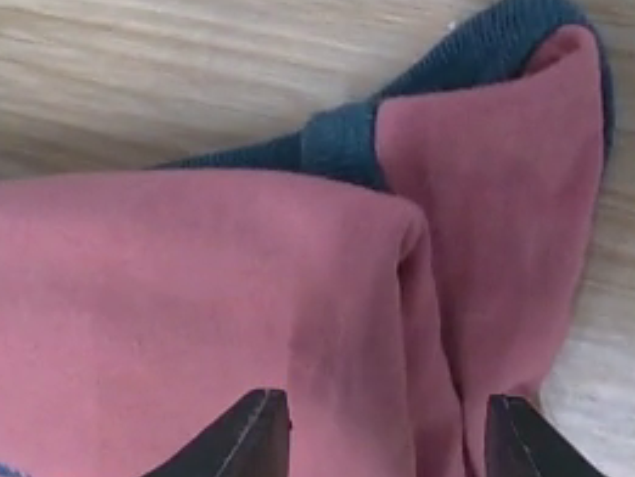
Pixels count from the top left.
pixel (47,62) to pixel (492,380) depth separation (inches): 1.7
straight-line distance pixel (47,62) to pixel (633,341) (inches): 5.2
pixel (604,271) camera range (inches): 6.7
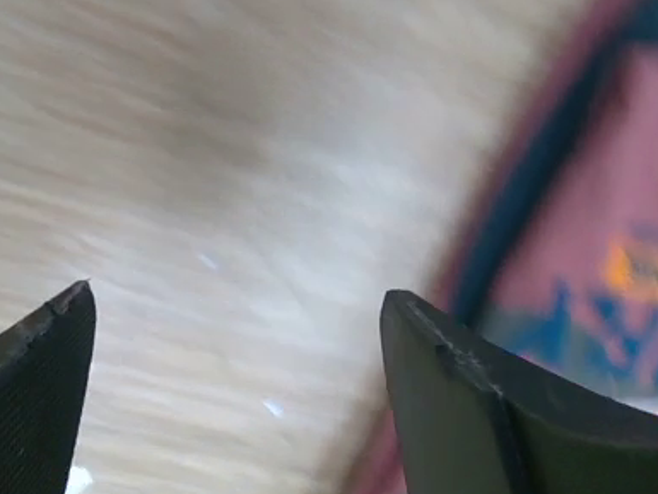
straight-line distance pixel (460,192) to pixel (599,245) (inches): 1.7
pixel (460,248) camera range (inches): 8.6
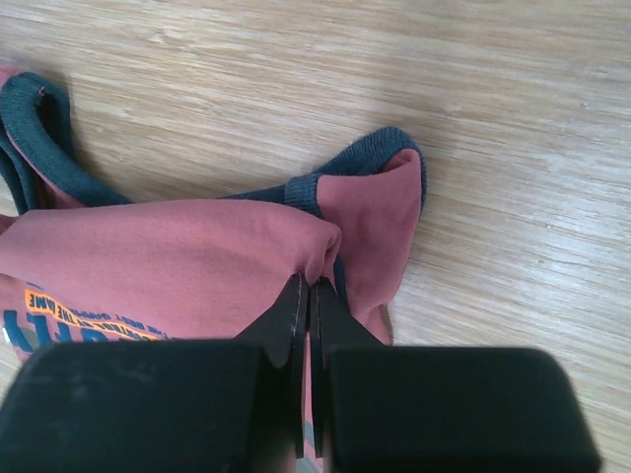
straight-line distance pixel (88,274) to pixel (577,90) (inches): 7.9
pixel (611,203) camera range (inches): 4.9
